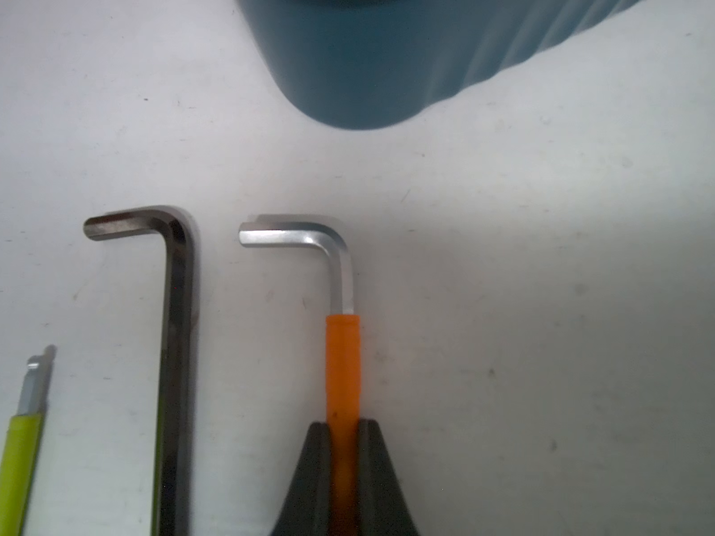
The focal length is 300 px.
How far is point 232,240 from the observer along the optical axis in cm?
9.9

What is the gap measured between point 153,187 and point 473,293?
0.115m

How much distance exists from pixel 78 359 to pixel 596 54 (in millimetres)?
202

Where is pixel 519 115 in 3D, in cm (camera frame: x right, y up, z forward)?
(5.6, 5.0, 10.8)

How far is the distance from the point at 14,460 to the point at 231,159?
4.17 inches

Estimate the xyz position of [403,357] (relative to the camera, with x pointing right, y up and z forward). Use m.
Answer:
(0.013, -0.024, 0.090)

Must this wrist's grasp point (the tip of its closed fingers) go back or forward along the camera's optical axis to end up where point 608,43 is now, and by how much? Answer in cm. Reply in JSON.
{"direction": "forward", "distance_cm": 1.8}

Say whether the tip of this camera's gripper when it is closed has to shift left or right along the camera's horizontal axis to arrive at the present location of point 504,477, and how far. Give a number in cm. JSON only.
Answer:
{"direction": "right", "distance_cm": 4.4}

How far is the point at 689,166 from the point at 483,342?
0.290 ft

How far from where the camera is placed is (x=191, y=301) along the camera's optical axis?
94mm

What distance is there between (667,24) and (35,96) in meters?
0.245

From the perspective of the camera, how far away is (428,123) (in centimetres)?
10.8

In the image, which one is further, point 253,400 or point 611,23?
point 611,23

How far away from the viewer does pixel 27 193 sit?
0.104 metres

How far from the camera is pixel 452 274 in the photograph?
9.7 centimetres

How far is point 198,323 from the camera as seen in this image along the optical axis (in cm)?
9.3

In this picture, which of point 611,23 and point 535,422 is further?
point 611,23

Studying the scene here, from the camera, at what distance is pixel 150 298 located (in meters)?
0.095

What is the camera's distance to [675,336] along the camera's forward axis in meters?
0.094

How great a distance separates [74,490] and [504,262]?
14.2 centimetres

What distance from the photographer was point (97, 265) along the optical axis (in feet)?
0.320

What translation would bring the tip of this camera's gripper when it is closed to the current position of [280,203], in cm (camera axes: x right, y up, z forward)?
(-2.1, 7.1, 0.6)

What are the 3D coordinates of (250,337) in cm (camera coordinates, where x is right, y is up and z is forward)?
(-3.3, -2.0, 9.1)

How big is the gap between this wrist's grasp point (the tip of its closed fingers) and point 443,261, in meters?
0.061

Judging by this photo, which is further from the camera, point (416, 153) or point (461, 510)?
point (416, 153)
